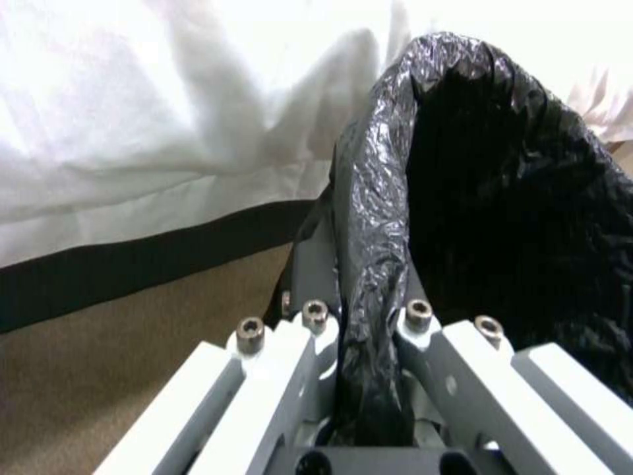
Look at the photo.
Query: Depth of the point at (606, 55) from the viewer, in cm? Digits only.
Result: 43.6
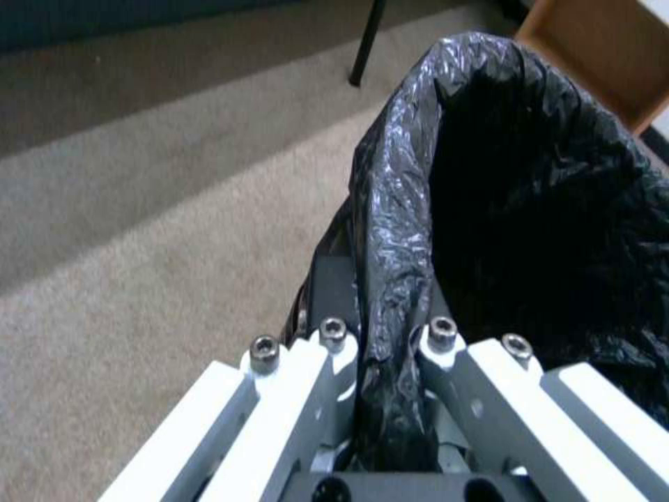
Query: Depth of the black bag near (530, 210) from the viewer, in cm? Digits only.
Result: 21.1
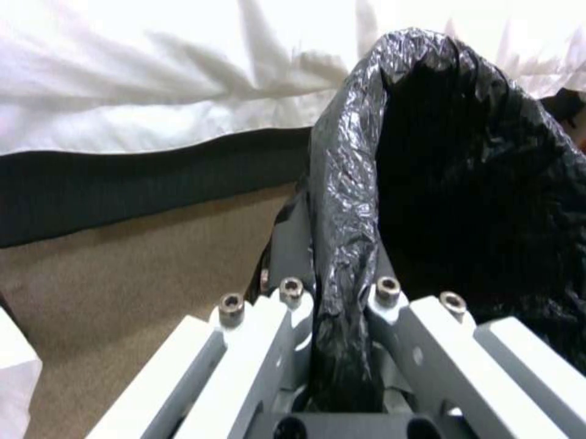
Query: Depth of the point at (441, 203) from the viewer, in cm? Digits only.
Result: 22.5
